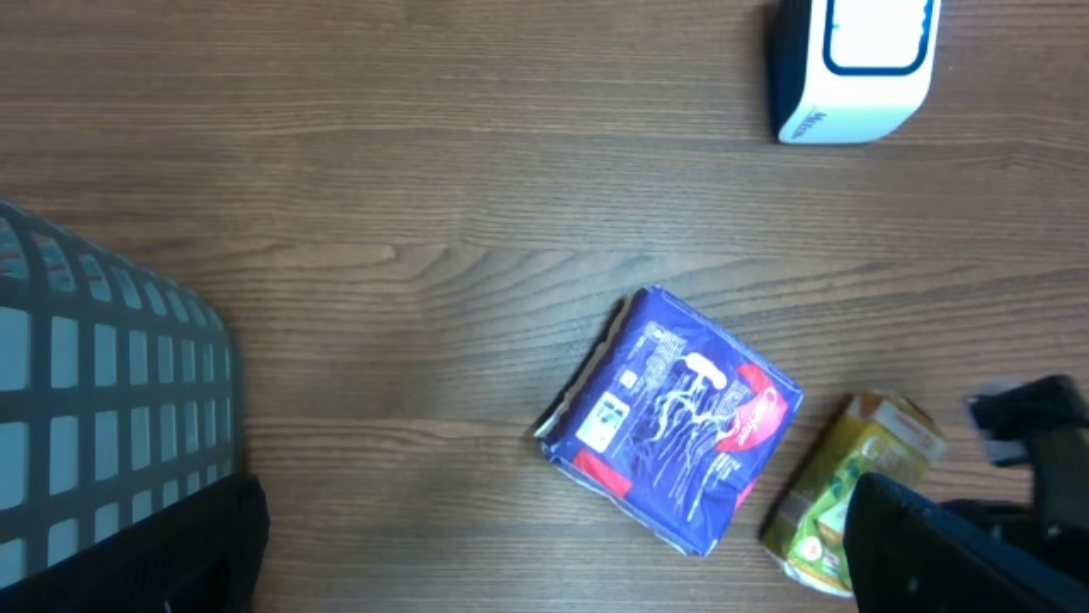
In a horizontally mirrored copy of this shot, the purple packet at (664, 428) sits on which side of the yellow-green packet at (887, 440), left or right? right
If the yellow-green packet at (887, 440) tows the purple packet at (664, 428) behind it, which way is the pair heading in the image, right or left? right
